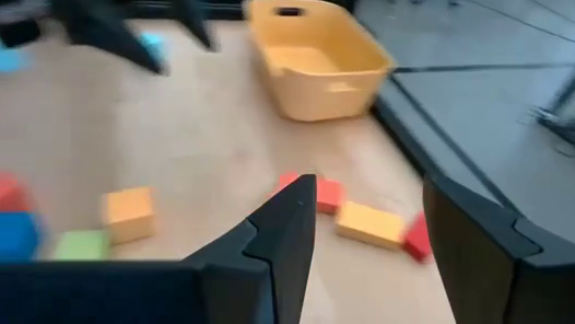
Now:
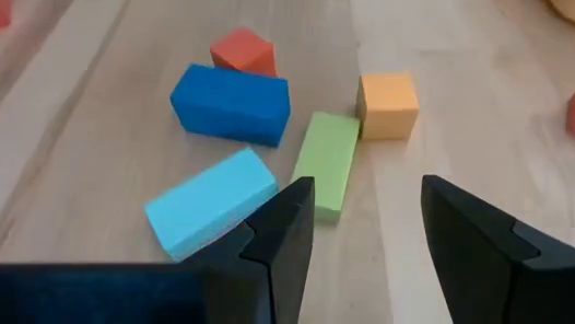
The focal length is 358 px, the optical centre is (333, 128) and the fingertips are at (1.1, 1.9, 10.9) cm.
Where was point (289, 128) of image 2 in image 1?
[41, 249]
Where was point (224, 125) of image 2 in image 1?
out of view
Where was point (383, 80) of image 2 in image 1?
[126, 196]
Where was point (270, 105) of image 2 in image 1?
[13, 238]
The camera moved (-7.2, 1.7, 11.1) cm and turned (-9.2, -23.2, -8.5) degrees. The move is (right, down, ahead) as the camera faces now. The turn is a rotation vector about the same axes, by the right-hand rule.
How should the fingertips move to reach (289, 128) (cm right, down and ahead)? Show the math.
Match in image 1: (41, 249)
Lens distortion: small
With the camera's turn undone = (41, 249) rotated by (9.2, 23.2, 8.5) degrees = (228, 145)
Shift in x = 228 - 289 = -61 px
Pixels from centre = 228 - 333 = -105 px
Depth = (focal length * move right - pixels from centre * move ahead) / shift = (358 * (-7.2) - (-105) * 11.1) / (-61) = (-2577.6 - (-1165.5)) / (-61) = -1412.1 / (-61) = 23.1 cm
Right of the camera = (x - centre x) * depth / focal length = (289 - 333) * 23.1 / 358 = -2.8 cm
Down from the camera = (y - centre y) * depth / focal length = (128 - 128) * 23.1 / 358 = 0.0 cm
Offset = (right, down, depth) - fingertips = (-2.8, 0.0, 23.1) - (1.1, 1.9, 10.9) = (-3.9, -1.9, 12.2) cm
Between the fingers? no
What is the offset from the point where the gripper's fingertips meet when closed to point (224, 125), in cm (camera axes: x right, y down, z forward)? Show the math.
Match in image 1: out of view, so can't triangulate
Estimated depth ~ 20.6 cm
Right of the camera = (x - centre x) * depth / focal length = (224 - 333) * 20.6 / 358 = -6.3 cm
Down from the camera = (y - centre y) * depth / focal length = (125 - 128) * 20.6 / 358 = -0.2 cm
Offset = (right, down, depth) - fingertips = (-6.3, -0.2, 20.6) - (1.1, 1.9, 10.9) = (-7.4, -2.1, 9.7) cm
Between the fingers? no
